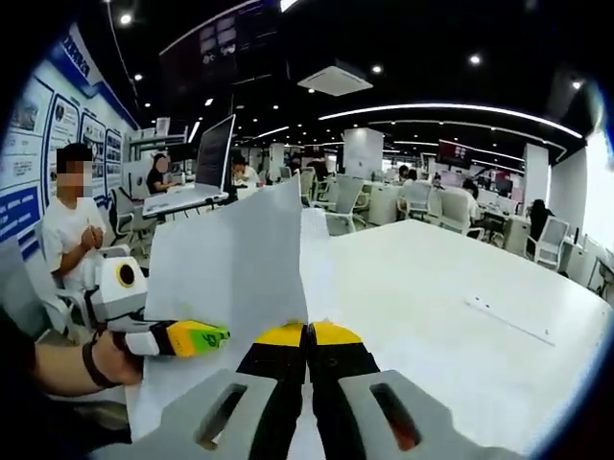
table position in the image: (451, 287)
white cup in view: 0
depth reading for pixel (357, 170): 492 centimetres
